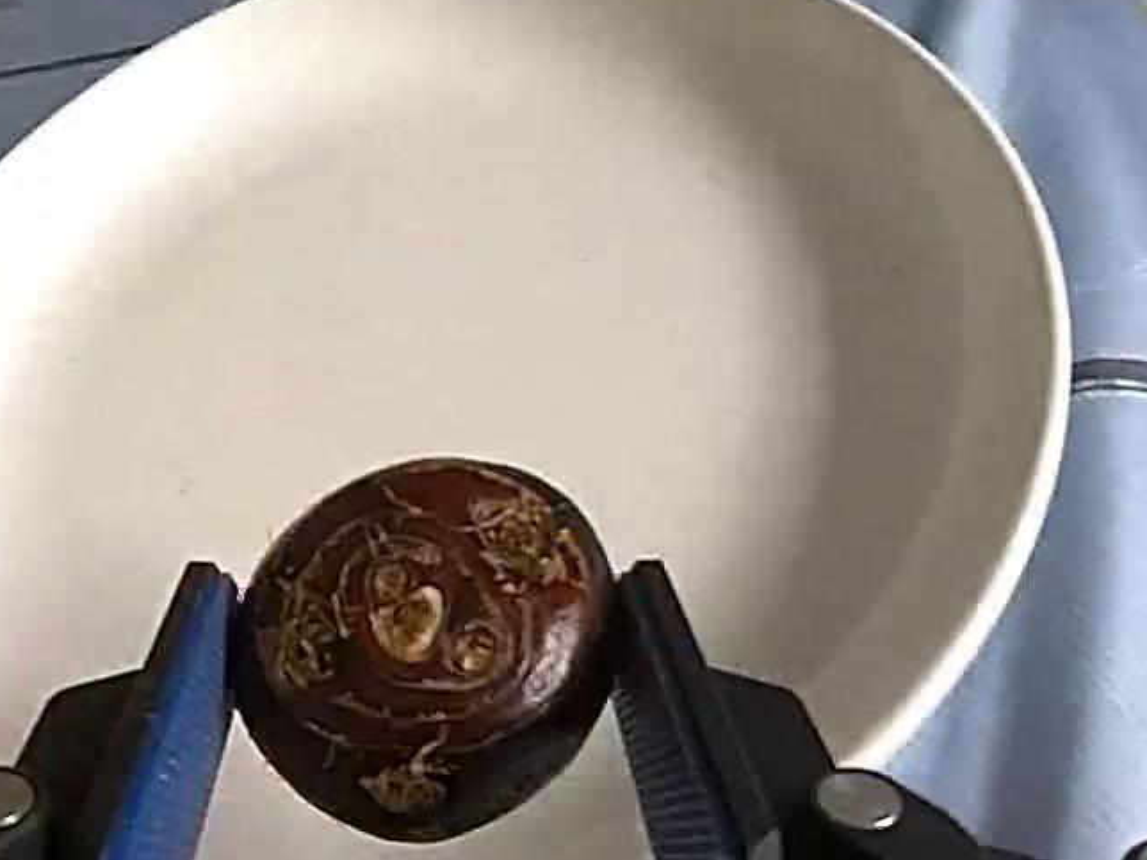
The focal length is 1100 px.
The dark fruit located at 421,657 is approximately 0.038 m in width.
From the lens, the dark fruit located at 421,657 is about 0.105 m away.
